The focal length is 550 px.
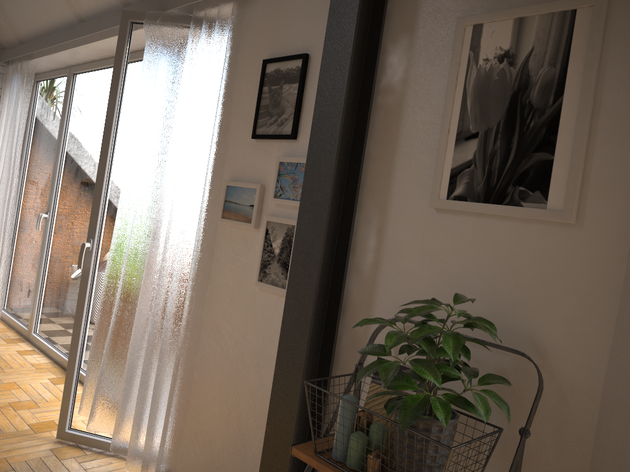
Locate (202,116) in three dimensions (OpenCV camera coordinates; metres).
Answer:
(-0.51, -0.44, 2.49)

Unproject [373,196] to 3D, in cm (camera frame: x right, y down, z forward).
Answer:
(20, -5, 181)

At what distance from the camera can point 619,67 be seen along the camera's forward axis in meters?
1.33

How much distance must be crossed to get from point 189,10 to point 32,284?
3008mm

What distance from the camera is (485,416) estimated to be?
1151 mm

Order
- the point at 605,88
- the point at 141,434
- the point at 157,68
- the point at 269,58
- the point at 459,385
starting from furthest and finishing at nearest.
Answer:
the point at 157,68, the point at 141,434, the point at 269,58, the point at 459,385, the point at 605,88

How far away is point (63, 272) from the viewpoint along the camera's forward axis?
415 cm

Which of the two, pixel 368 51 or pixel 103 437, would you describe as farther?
pixel 103 437

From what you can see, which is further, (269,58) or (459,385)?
(269,58)

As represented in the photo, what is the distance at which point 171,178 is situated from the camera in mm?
2623

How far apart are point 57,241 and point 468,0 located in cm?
374

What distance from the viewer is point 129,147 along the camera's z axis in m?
2.75

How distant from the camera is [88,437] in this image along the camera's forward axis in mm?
2760

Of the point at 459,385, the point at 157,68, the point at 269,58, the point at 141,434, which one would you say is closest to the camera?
the point at 459,385

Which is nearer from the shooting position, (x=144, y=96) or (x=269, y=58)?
(x=269, y=58)

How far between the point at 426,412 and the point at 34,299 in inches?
159

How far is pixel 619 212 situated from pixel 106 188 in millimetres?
2362

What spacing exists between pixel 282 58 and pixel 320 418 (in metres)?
1.37

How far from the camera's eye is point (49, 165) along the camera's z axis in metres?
4.59

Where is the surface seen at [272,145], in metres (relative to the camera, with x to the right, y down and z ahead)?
(-0.17, -0.27, 2.21)

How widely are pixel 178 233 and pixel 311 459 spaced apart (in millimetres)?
1431

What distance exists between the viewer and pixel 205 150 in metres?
2.48

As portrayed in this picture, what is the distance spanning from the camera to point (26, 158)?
4.99 metres
